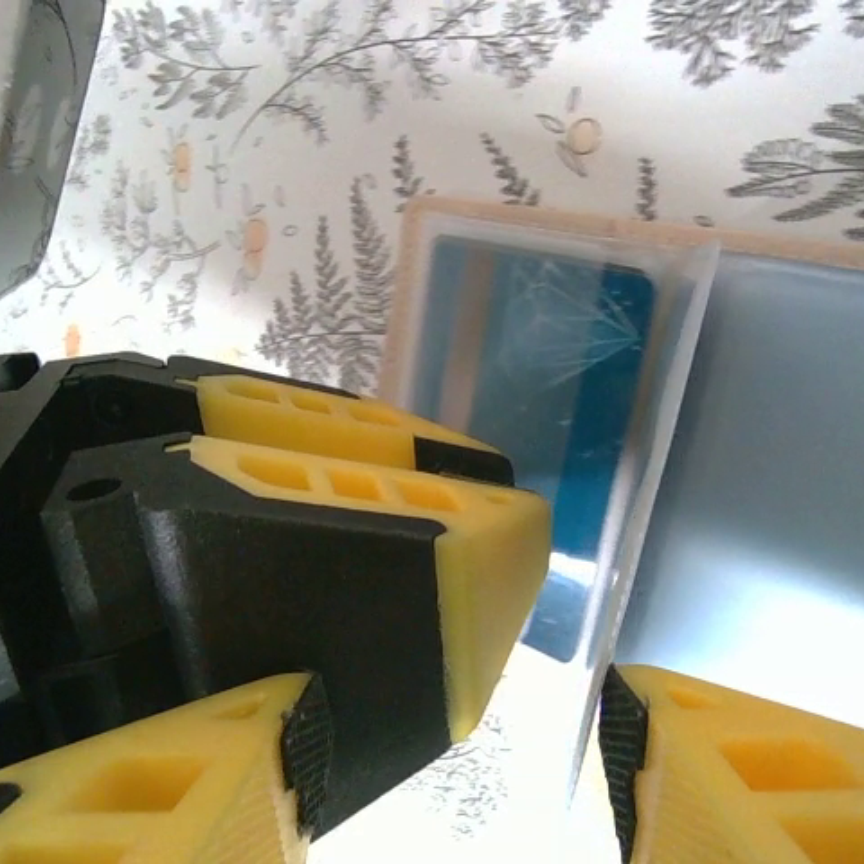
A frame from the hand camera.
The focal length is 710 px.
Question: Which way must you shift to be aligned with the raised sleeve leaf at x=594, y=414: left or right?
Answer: right

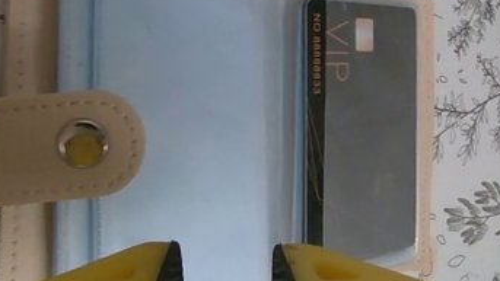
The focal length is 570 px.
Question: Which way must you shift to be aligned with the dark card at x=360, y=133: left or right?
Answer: right

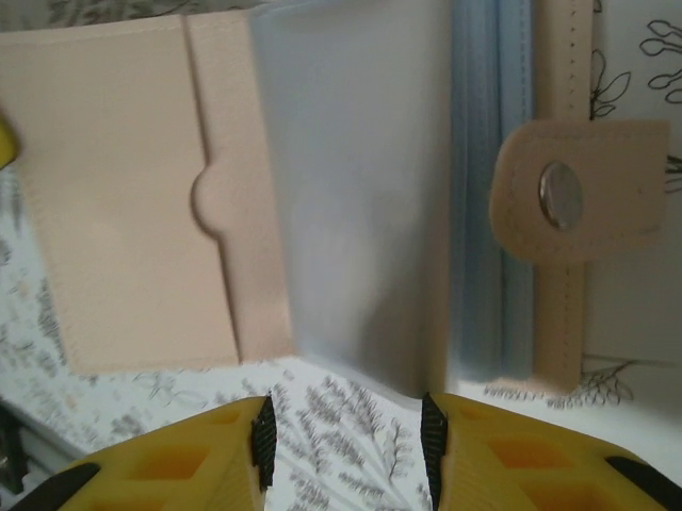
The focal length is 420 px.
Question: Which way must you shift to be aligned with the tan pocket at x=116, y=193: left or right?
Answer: left

